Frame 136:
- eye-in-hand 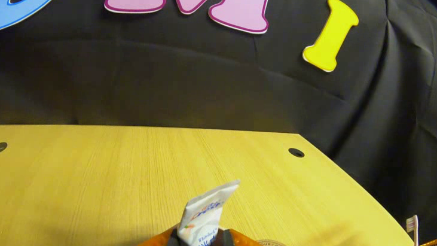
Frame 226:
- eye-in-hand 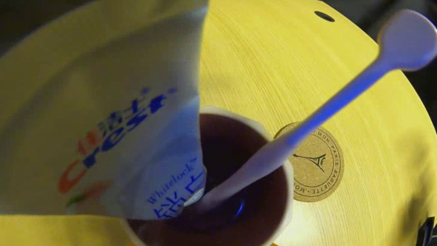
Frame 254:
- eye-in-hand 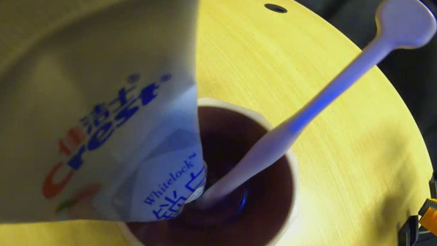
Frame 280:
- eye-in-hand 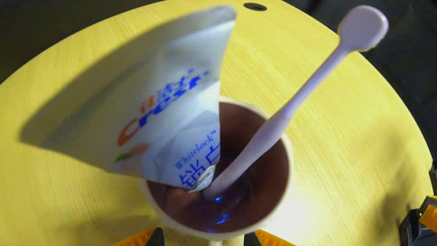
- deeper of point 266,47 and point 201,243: point 266,47
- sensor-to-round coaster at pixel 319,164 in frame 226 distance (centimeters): 19.4
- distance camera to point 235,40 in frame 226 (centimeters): 27.1
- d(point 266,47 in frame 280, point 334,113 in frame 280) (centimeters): 16.3
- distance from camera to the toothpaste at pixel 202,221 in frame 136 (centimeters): 12.0
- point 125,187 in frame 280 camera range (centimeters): 18.1
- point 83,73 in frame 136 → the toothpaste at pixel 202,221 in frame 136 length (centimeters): 42.4
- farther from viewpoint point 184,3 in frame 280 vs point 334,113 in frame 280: point 184,3 in frame 280
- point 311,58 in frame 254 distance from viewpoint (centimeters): 30.0
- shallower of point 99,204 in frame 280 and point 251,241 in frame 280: point 251,241 in frame 280
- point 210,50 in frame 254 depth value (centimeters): 27.4
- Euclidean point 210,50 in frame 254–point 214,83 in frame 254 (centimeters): 7.3
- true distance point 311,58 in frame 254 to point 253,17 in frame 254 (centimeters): 14.8
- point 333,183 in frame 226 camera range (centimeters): 18.6
